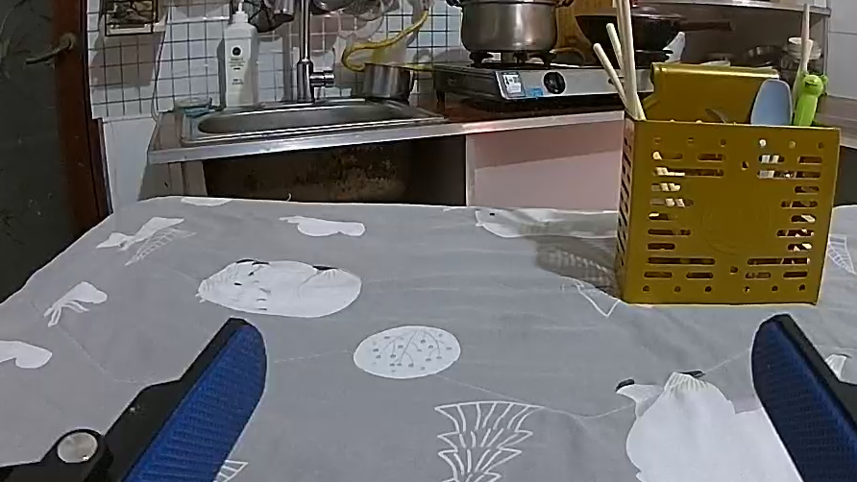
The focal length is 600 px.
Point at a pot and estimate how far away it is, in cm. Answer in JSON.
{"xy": [511, 18], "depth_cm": 141.7}
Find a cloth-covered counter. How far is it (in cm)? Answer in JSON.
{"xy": [487, 469], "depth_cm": 23.4}
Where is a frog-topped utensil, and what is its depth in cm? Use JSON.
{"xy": [809, 97], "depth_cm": 42.1}
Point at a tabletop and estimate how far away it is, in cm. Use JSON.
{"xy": [410, 469], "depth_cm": 23.2}
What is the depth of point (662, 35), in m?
1.626
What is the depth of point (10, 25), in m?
1.119
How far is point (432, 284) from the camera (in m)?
0.426
